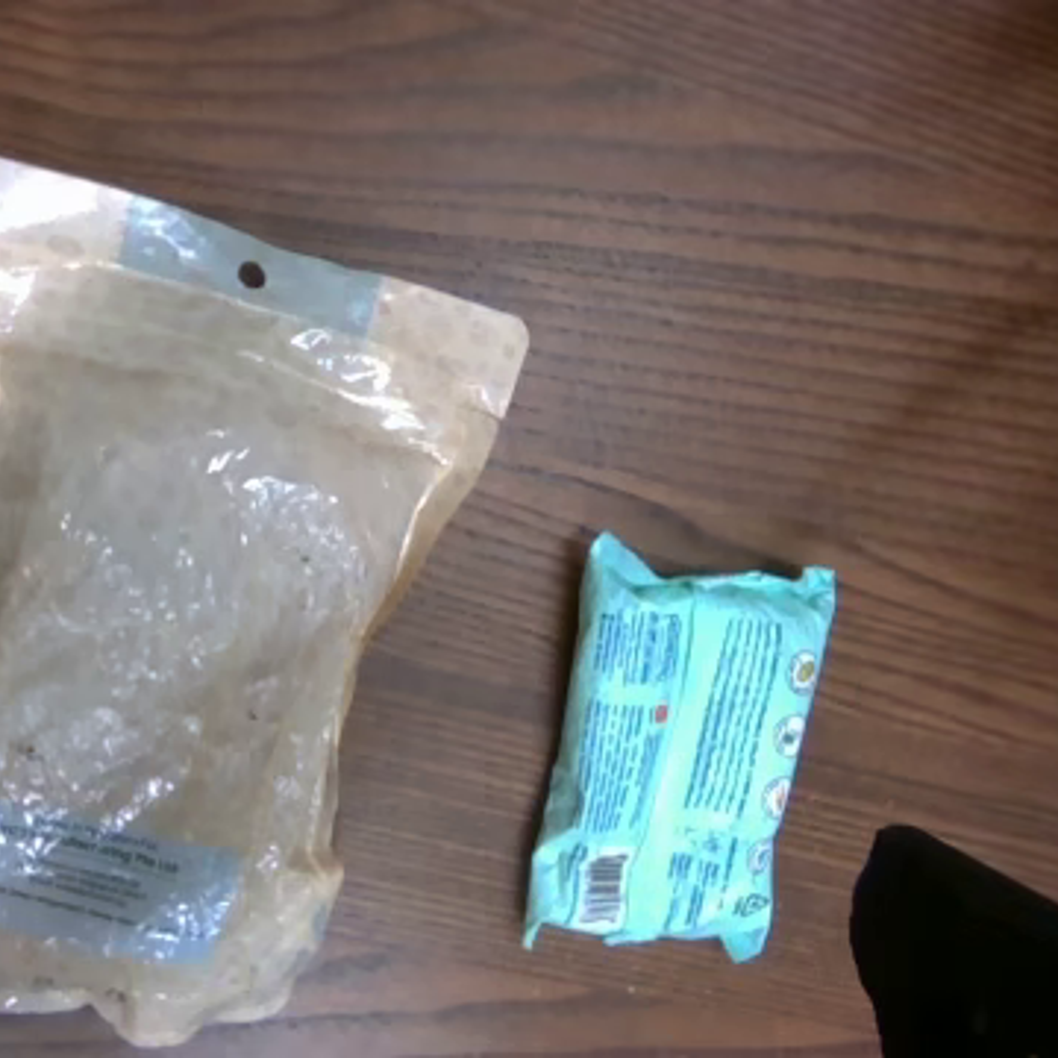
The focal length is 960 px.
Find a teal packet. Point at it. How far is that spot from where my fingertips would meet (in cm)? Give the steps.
Where the fingertips would meet: pixel (383, 869), depth ≈ 9.5 cm
Teal packet: pixel (700, 645), depth ≈ 27.5 cm
Ahead = object depth − fingertip depth = 27.5 − 9.5 = 18.0 cm
Right of the fingertips ≈ 9.0 cm
Down from the fingertips ≈ -0.1 cm
Straight-line distance = √(ahead² + right² + down²) = √(18.0² + 9.0² + (-0.1)²) = 20.1 cm
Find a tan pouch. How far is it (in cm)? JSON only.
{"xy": [224, 401], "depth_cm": 25.0}
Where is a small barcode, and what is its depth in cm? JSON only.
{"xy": [603, 900], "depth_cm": 28.9}
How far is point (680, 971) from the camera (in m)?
0.312
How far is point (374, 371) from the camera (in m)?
0.262
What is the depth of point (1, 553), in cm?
24.0
